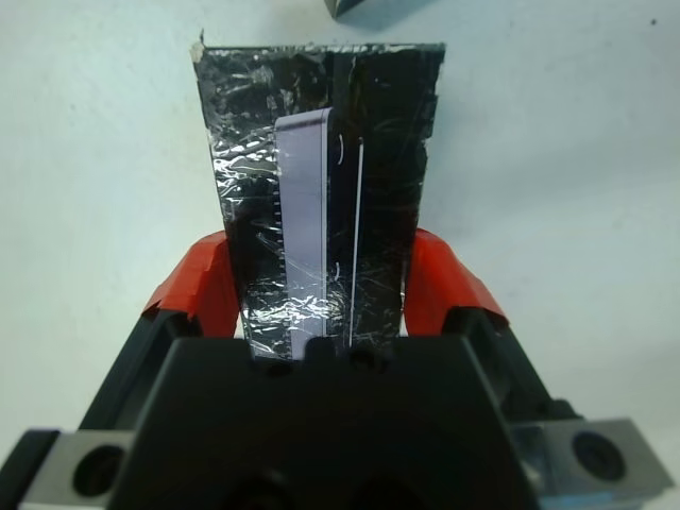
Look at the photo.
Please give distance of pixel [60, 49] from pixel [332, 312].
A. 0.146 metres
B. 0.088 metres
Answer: A
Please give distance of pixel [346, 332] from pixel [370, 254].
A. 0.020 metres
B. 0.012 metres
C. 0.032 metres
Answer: C
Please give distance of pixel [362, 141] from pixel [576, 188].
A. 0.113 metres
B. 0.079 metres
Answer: A
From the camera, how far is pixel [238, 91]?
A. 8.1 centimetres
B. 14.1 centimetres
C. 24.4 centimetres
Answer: A
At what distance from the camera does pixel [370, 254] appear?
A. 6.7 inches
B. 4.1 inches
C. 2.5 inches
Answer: B
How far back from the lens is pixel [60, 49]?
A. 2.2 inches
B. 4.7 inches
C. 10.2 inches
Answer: B
